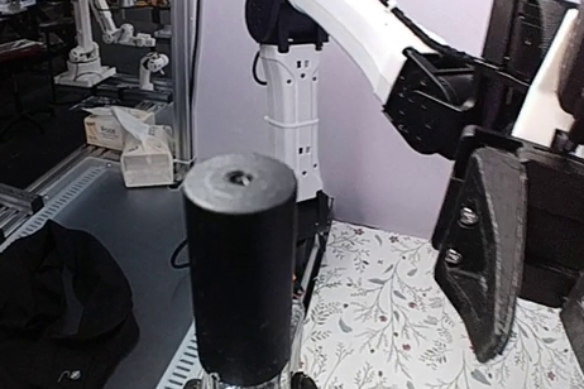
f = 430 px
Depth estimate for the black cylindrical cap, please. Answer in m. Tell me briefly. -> The range from the camera to the black cylindrical cap is 0.049 meters.
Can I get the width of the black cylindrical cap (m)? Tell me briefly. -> The black cylindrical cap measures 0.013 meters across.
